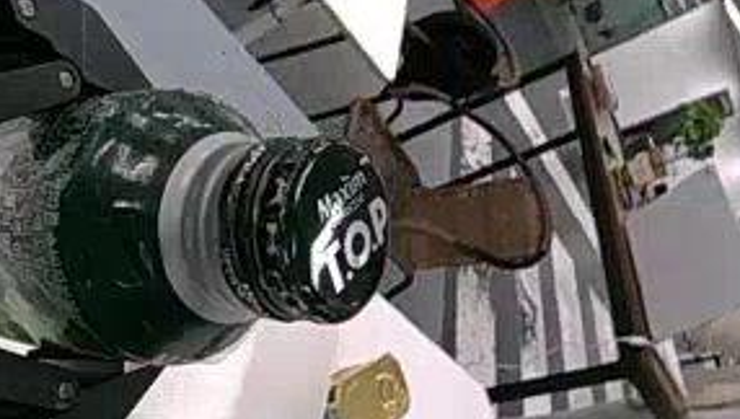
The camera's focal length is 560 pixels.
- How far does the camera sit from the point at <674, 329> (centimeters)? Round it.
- 107 cm
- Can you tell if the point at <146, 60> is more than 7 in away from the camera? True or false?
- True
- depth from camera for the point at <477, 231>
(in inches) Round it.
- 64 in
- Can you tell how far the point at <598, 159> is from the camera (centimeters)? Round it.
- 145 cm
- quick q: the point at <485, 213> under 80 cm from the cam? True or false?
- False
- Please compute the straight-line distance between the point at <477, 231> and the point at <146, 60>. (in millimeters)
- 1309 mm
